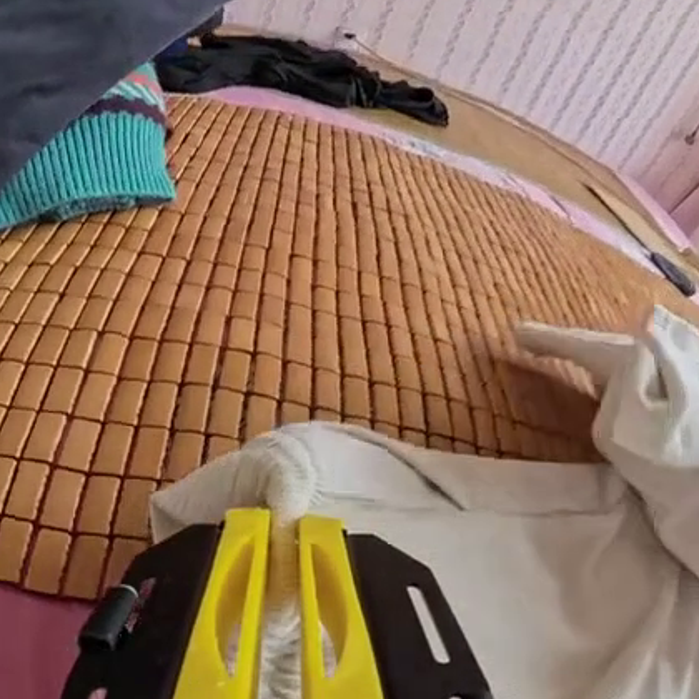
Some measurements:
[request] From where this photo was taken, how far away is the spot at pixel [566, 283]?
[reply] Seen from the camera, the spot at pixel [566, 283] lies at a depth of 76.8 cm.
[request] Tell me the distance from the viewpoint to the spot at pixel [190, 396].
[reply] The depth of the spot at pixel [190, 396] is 33.3 cm.
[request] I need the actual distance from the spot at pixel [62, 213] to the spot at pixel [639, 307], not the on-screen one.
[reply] In the real scene, the spot at pixel [62, 213] and the spot at pixel [639, 307] are separated by 97.4 cm, point to point.
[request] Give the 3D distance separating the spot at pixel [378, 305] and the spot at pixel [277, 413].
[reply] Measured in 3D, the distance from the spot at pixel [378, 305] to the spot at pixel [277, 413] is 19.5 cm.
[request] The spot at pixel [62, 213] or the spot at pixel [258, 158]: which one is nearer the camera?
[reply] Of the spot at pixel [62, 213] and the spot at pixel [258, 158], the shallower in depth is the spot at pixel [62, 213].
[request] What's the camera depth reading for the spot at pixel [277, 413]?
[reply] The estimated depth of the spot at pixel [277, 413] from the camera is 35.1 cm.
